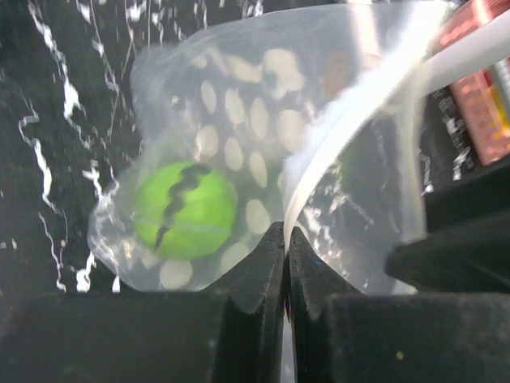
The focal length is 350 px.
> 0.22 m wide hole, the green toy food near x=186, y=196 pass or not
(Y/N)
Y.
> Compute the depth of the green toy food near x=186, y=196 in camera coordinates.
0.29 m.
